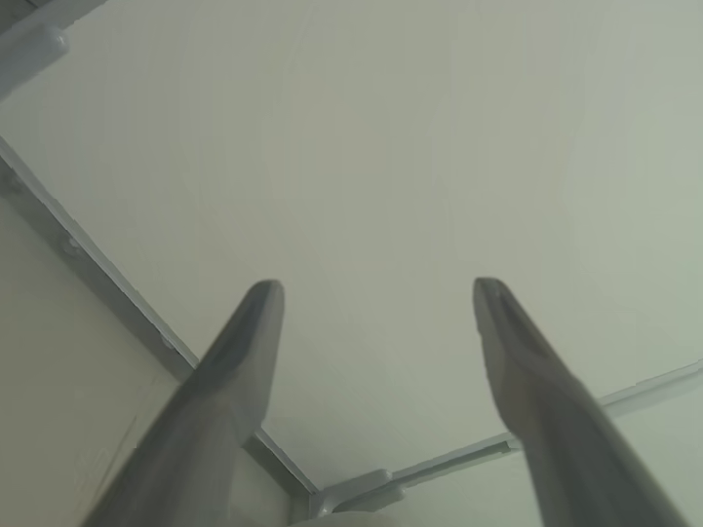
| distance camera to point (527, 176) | 68 cm |
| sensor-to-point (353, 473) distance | 103 cm |
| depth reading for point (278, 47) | 60 cm |
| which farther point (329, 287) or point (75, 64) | point (329, 287) |
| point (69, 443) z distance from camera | 66 cm |
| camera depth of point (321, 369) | 87 cm |
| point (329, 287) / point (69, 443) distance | 42 cm |
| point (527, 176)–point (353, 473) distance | 73 cm |
